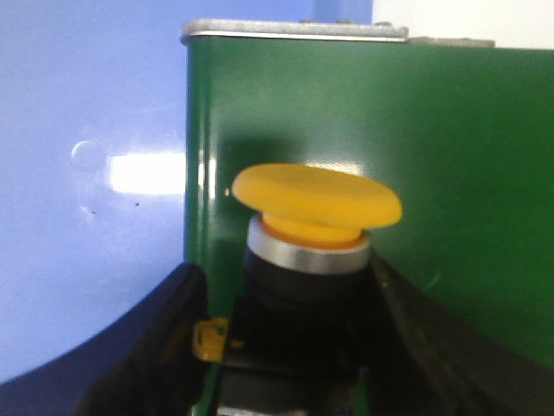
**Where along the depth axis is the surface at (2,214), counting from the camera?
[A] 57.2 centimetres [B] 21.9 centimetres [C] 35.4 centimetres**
[B]

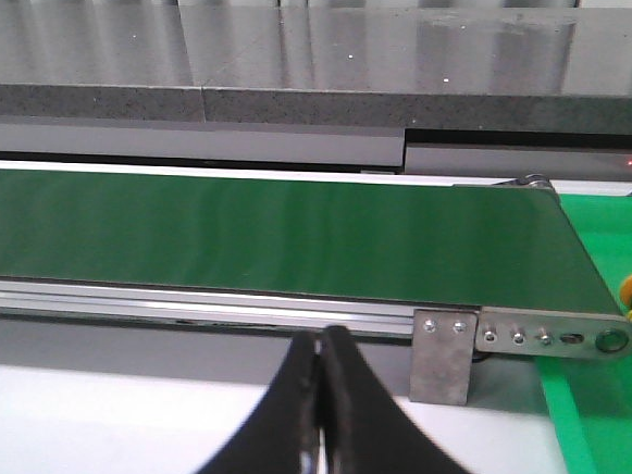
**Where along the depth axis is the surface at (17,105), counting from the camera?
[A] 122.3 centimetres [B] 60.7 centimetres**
[B]

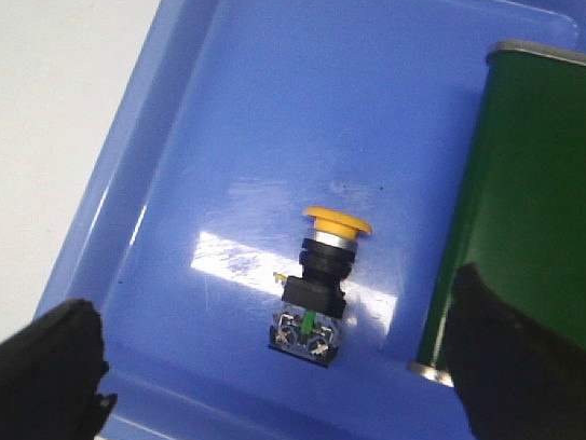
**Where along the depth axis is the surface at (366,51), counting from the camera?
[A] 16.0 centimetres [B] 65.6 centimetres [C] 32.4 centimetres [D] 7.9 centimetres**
[C]

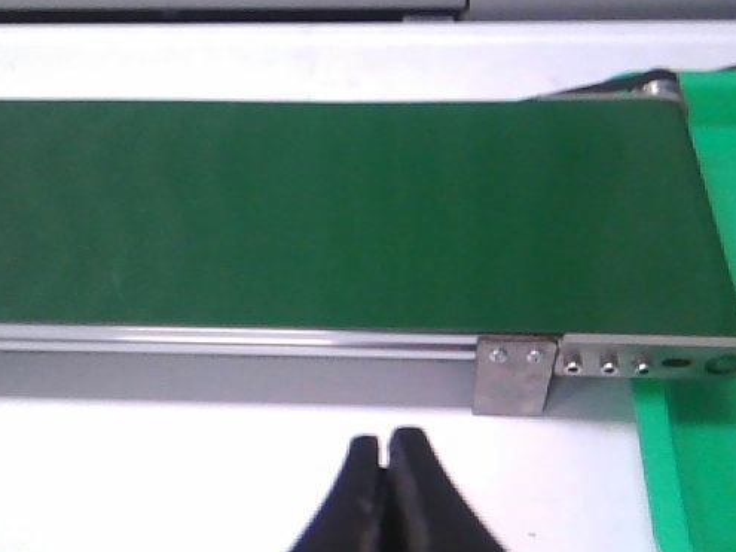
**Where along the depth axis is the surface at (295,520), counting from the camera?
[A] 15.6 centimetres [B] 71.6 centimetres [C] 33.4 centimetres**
[C]

